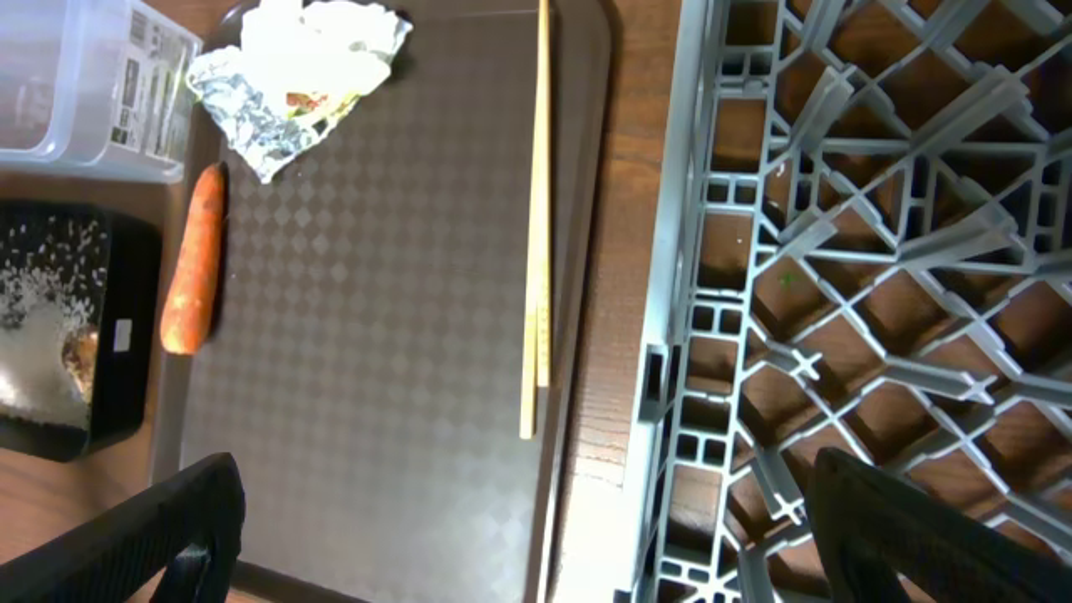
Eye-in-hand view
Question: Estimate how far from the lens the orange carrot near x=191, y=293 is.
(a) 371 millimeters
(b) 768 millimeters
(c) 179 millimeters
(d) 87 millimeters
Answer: (a) 371 millimeters

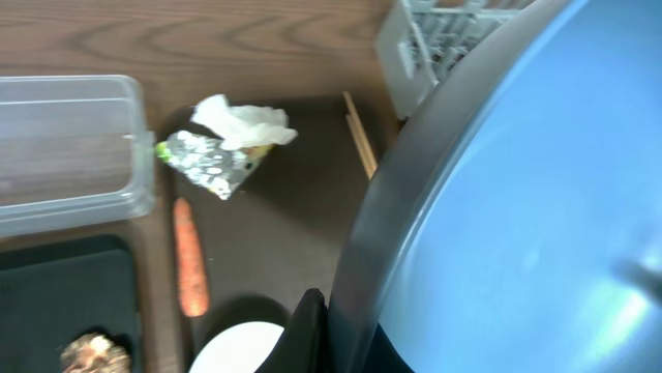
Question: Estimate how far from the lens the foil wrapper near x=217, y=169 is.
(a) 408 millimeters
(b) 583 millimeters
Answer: (a) 408 millimeters

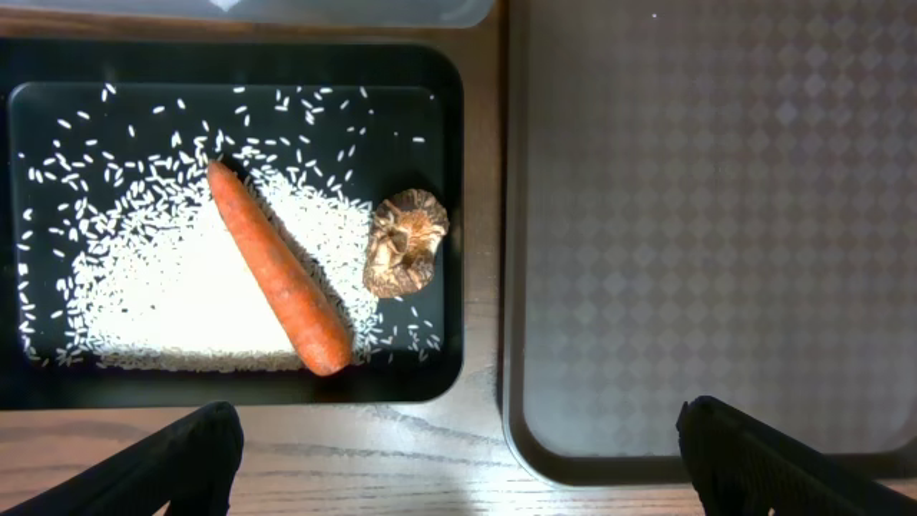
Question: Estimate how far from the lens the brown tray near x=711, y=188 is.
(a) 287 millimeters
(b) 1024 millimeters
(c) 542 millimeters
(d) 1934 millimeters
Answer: (a) 287 millimeters

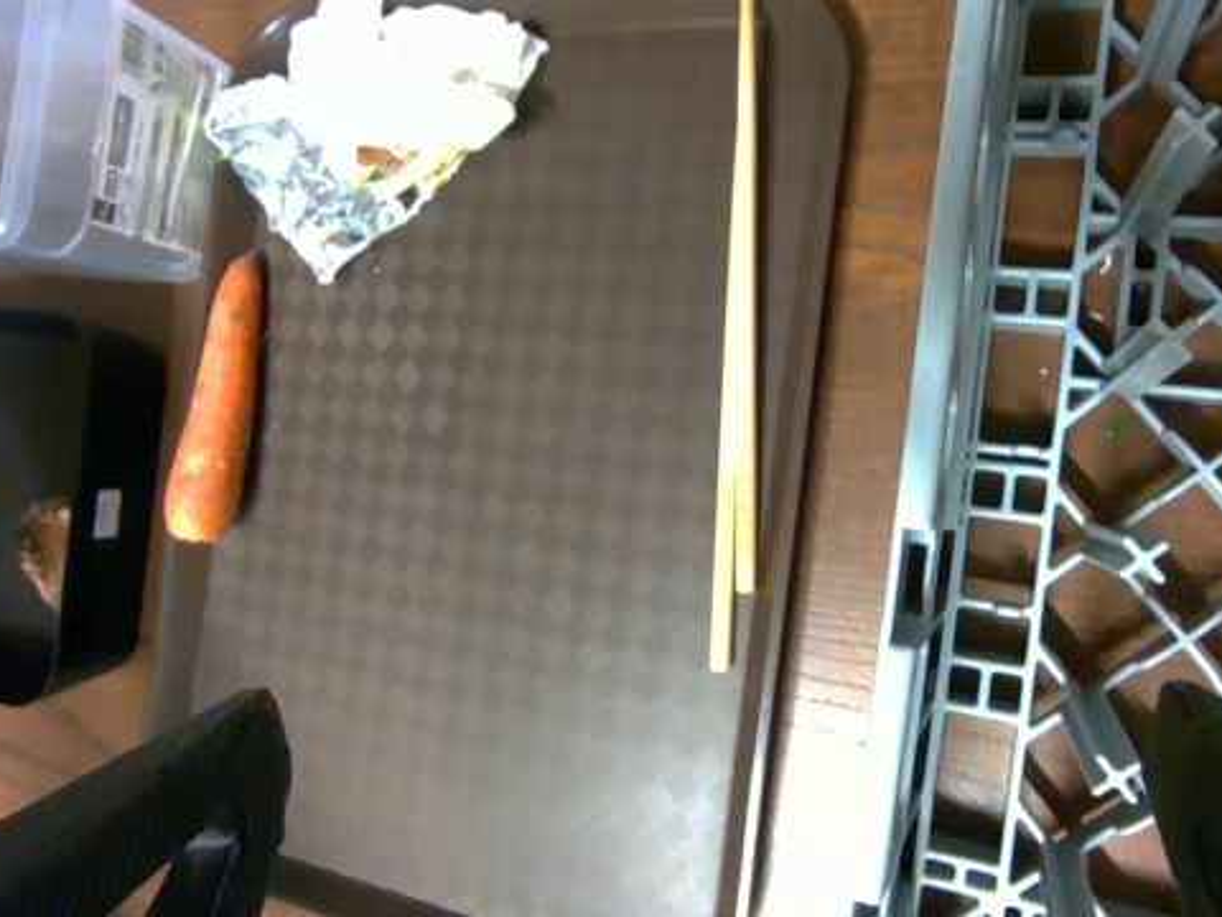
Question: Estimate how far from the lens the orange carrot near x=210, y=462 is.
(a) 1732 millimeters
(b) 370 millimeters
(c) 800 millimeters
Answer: (b) 370 millimeters

